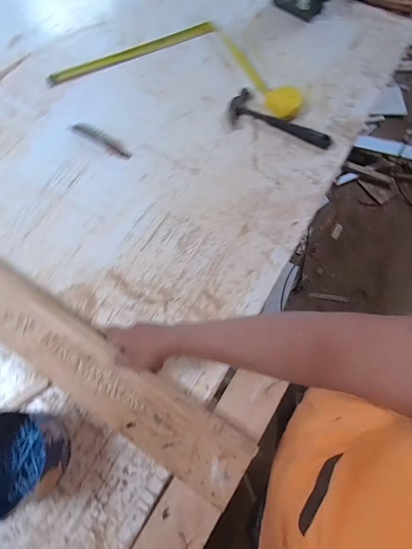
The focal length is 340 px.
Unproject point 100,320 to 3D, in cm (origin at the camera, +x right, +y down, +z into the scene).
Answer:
(-19.5, 8.5, 63.1)

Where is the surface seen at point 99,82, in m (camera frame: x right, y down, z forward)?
(-0.261, -0.468, 0.832)

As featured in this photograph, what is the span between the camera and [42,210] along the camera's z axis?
0.711 meters

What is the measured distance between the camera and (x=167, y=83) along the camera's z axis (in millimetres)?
838

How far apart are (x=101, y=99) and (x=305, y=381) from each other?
775mm

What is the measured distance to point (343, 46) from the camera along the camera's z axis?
93.7 cm

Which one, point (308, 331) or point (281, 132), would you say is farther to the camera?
point (281, 132)

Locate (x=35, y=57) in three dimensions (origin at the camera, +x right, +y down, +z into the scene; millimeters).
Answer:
(-433, -552, 867)

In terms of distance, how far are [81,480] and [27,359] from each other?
214 mm

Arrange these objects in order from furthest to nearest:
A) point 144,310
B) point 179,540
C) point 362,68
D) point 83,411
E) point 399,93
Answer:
point 399,93 → point 362,68 → point 144,310 → point 83,411 → point 179,540

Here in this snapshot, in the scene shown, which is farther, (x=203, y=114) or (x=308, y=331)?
(x=203, y=114)

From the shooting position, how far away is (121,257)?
0.670 metres

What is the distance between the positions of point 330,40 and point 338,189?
0.761 m

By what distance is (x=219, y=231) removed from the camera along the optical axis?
2.290ft

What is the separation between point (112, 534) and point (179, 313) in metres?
0.348

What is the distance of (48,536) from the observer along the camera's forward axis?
501 millimetres

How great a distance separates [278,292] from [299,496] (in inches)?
39.38

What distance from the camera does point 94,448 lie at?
21.65 inches

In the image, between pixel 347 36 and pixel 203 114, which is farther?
pixel 347 36

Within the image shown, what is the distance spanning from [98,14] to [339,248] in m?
1.263

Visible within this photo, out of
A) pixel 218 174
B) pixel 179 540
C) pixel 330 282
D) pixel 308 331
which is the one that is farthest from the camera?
pixel 330 282

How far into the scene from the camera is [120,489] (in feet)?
1.728

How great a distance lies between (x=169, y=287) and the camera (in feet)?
2.142
